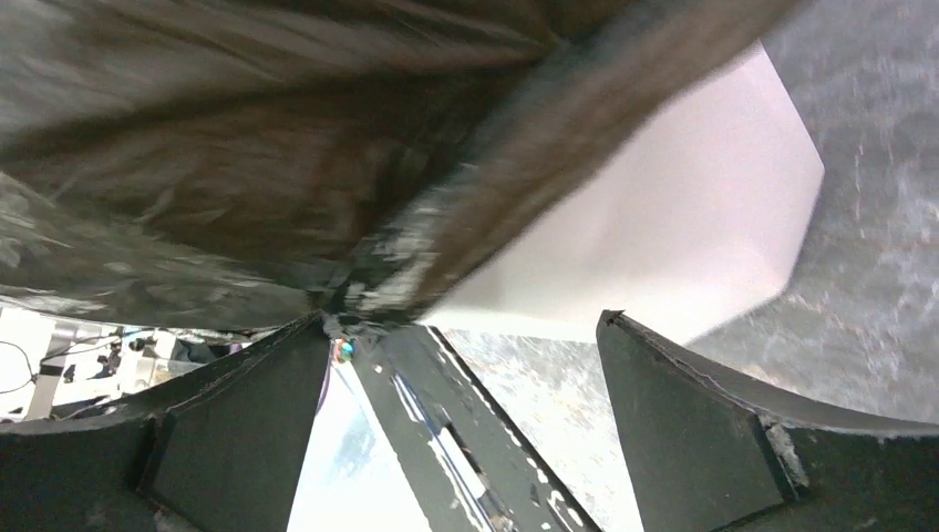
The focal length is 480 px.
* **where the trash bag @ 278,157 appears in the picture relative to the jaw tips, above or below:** above
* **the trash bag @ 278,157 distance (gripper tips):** 8 centimetres
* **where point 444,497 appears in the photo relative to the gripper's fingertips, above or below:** below
